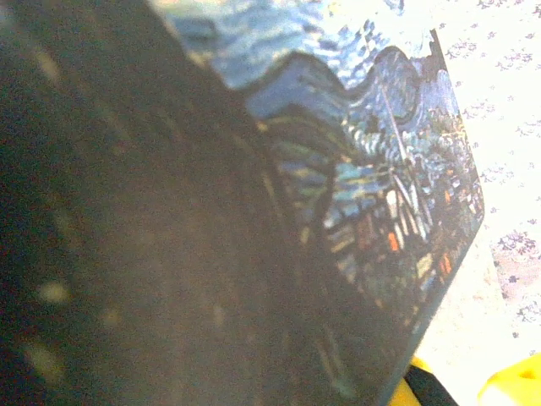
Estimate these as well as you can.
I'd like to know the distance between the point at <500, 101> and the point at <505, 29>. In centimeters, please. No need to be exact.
Roughly 12 cm
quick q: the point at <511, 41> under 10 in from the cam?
No
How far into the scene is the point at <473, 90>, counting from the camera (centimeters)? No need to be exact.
Roughly 56 cm
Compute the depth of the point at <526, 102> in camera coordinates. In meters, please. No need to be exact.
Roughly 0.51 m
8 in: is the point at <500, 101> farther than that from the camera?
Yes
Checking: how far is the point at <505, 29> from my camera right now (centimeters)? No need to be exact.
Roughly 53 cm
